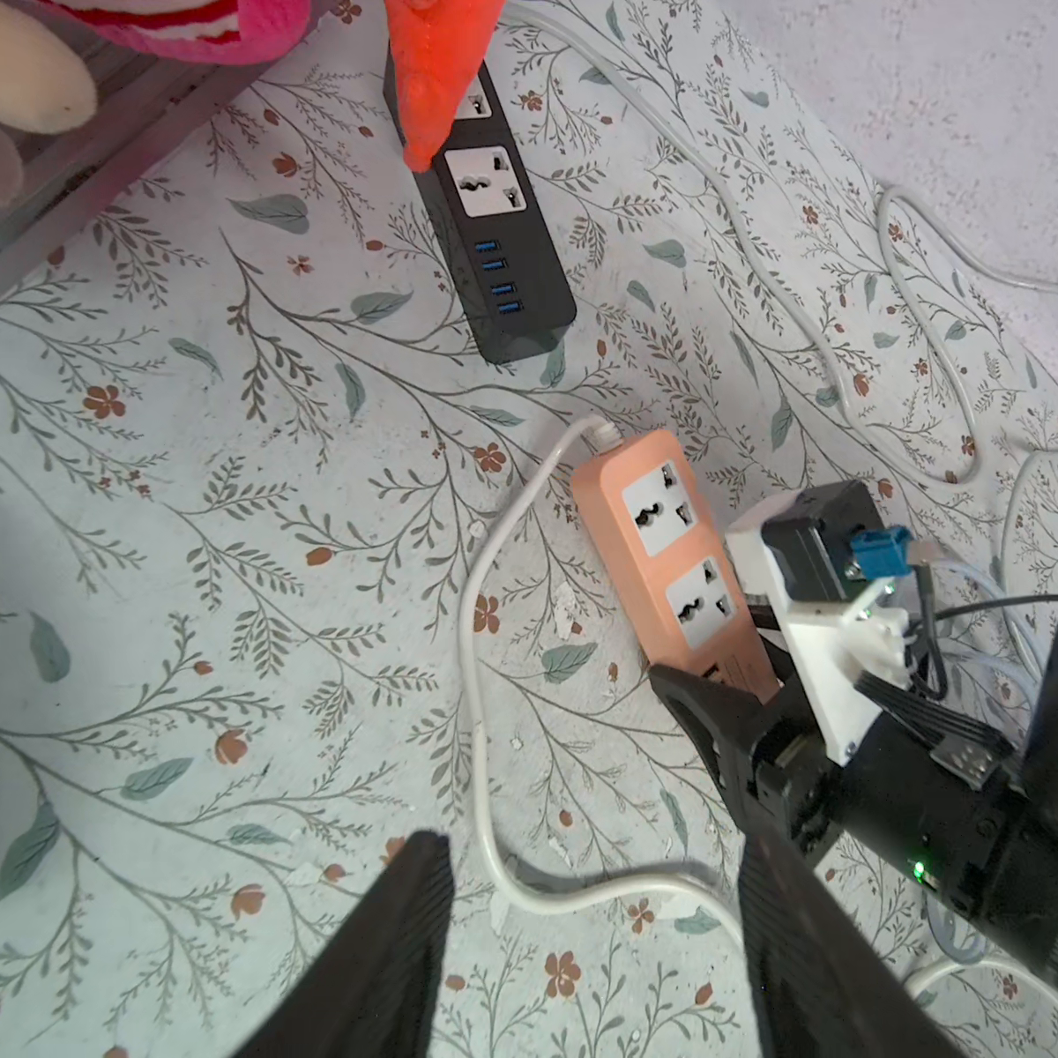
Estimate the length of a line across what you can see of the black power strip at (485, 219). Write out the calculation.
Actual size ≈ 5.3 cm
Edges: (438, 237), (536, 201)
Size in the image = √((536 - 438)² + (237 - 201)²) = 104 px
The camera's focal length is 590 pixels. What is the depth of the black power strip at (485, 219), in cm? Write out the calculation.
Distance from the camera = focal length × actual size / size in the image = 590 × 5.3 / 104 = 30.1 cm
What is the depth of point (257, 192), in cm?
28.5
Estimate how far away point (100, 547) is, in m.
0.236
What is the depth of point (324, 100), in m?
0.306
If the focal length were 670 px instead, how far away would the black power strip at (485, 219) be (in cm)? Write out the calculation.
Distance from the camera = focal length × actual size / size in the image = 670 × 5.3 / 104 = 34.1 cm
